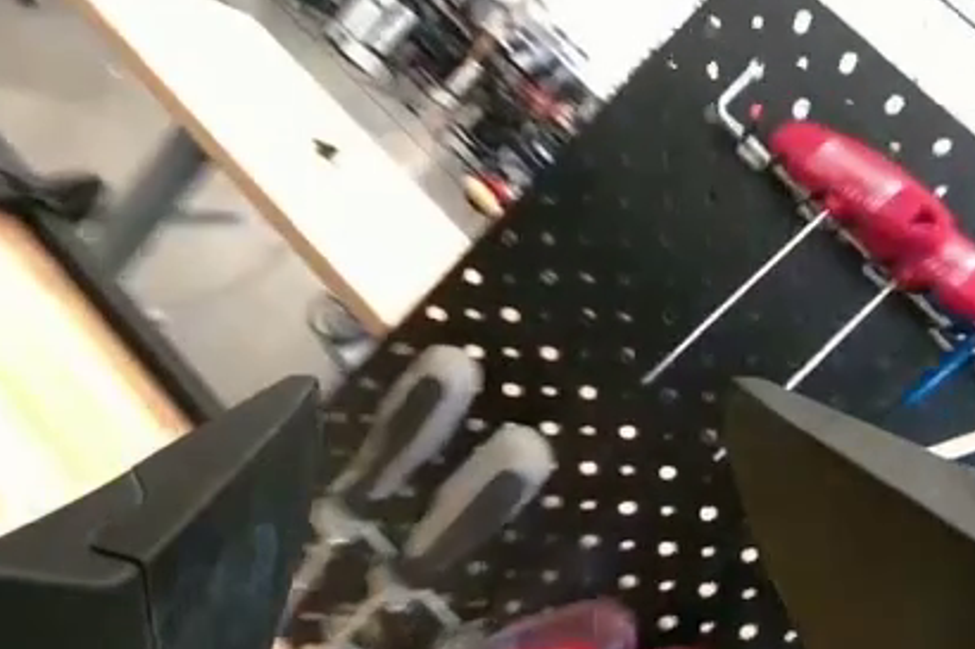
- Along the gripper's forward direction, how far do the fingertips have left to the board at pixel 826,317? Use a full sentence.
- The forward offset of the board at pixel 826,317 from the gripper's fingertips along the gripper's pointing direction is 198 millimetres.
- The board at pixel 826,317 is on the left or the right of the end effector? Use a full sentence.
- Relative to the gripper, the board at pixel 826,317 is on the right.
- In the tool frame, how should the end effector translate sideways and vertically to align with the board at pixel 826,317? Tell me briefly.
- You'd move 147 millimetres to the right and 75 millimetres down.
